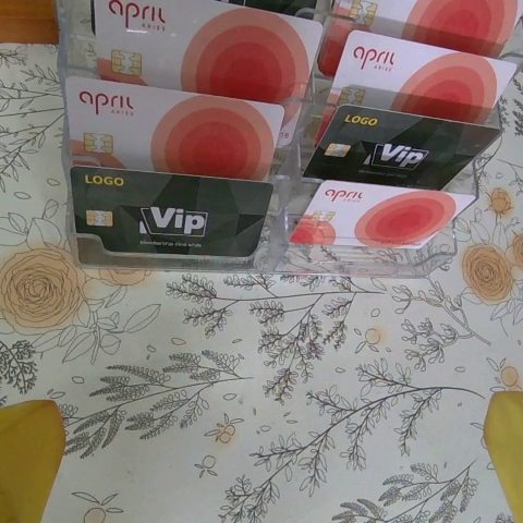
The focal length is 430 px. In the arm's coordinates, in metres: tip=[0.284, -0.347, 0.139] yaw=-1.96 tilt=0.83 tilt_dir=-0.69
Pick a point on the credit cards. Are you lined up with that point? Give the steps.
Credit cards: pixel (185, 136)
Spot straight below the gripper: (195, 412)
Offset right in the image ≈ -0.017 m
Offset up in the image ≈ 0.111 m
Image right, in the arm's axes = (cos(yaw), sin(yaw)) = (cos(-1.96), sin(-1.96)) = (-0.379, -0.925)
Image up, in the arm's axes = (-sin(yaw), cos(yaw)) = (0.925, -0.379)
Move = offset right × image right + offset up × image up = -0.017 × (-0.379, -0.925) + 0.111 × (0.925, -0.379) = (0.109, -0.026) m
Goal = tip + move = (0.284, -0.347) + (0.109, -0.026) = (0.393, -0.373) m
Length of the move = √(0.109² + (-0.026)²) = 0.112 m
Lined up (within 0.02 m)? 0.112 ≥ 0.02, so no
